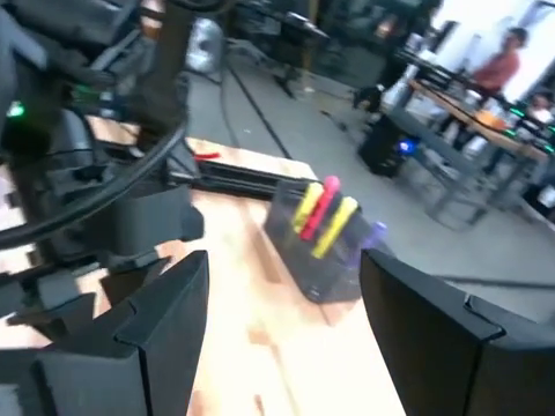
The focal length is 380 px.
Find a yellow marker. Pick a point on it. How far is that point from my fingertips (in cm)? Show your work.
Where the fingertips would meet: at (292, 269), depth ≈ 10.9 cm
Yellow marker: at (313, 191), depth ≈ 56.4 cm
Forward = object depth - fingertip depth = 56.4 - 10.9 = 45.5 cm
Right of the fingertips ≈ 7.6 cm
Down from the fingertips ≈ -3.9 cm
Total distance = sqrt(forward^2 + right^2 + down^2) = sqrt(45.5^2 + 7.6^2 + (-3.9)^2) = 46.3 cm
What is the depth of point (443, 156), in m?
3.259
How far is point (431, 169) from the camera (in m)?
3.637
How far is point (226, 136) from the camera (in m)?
2.961
